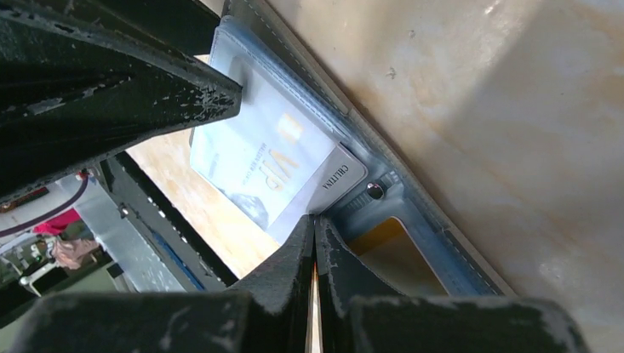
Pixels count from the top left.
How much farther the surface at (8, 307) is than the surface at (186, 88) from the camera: 308 cm.
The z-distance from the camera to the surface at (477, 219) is 10 cm.
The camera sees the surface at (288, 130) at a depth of 12 cm.
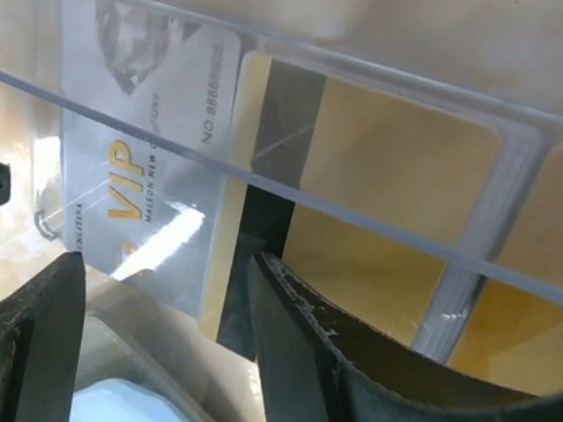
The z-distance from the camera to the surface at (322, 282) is 15 cm.
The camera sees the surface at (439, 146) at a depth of 13 cm.
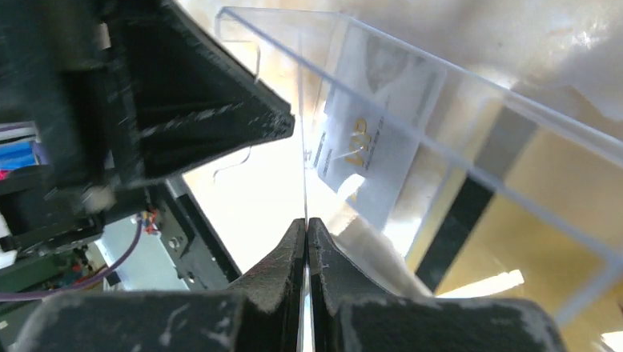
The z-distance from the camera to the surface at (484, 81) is 13 cm.
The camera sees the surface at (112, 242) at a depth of 70 cm.
